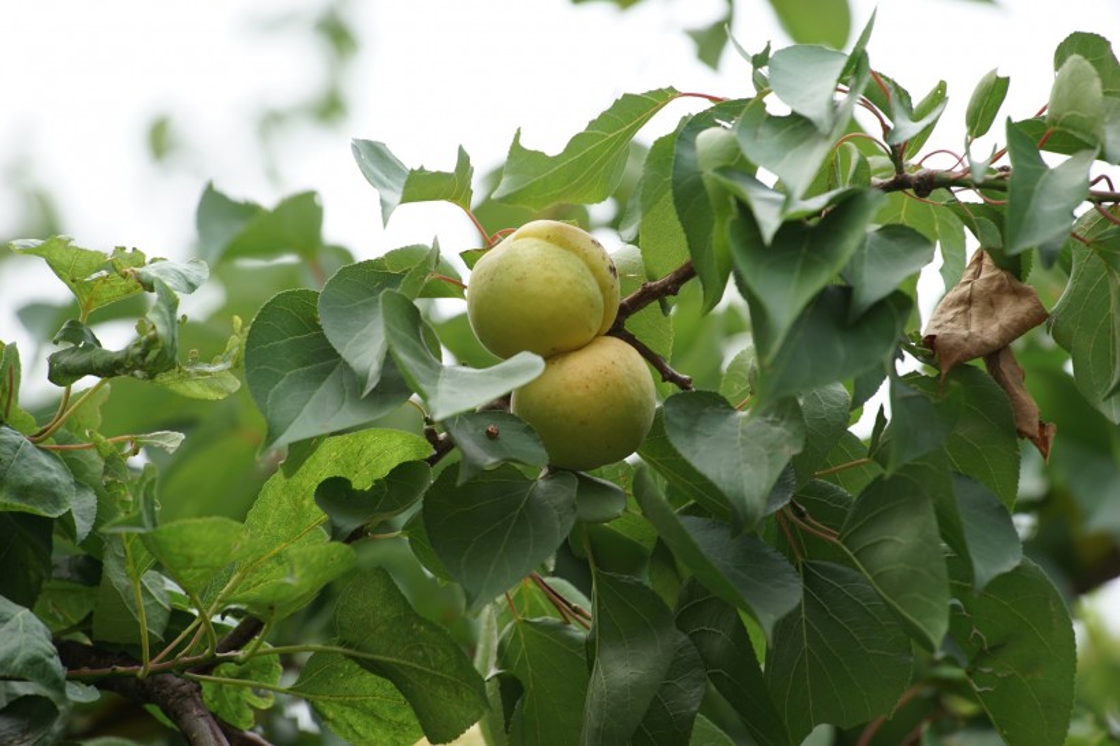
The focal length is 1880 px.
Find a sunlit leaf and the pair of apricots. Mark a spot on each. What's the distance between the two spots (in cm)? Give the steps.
Sunlit leaf: pixel (579, 157), depth ≈ 59.9 cm
Pair of apricots: pixel (571, 340), depth ≈ 53.9 cm
Offset across the image ≈ 5.9 cm
Depth offset = 59.9 - 53.9 = 6.0 cm
Distance = √(offset across the image² + depth offset²) = √(5.9² + 6.0²) = 8.4 cm
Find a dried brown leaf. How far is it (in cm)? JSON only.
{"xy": [981, 314], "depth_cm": 54.8}
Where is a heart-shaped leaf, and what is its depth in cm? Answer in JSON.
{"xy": [308, 375], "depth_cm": 51.3}
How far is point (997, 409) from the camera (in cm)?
55.0
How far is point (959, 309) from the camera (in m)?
0.552
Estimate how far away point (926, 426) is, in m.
0.484
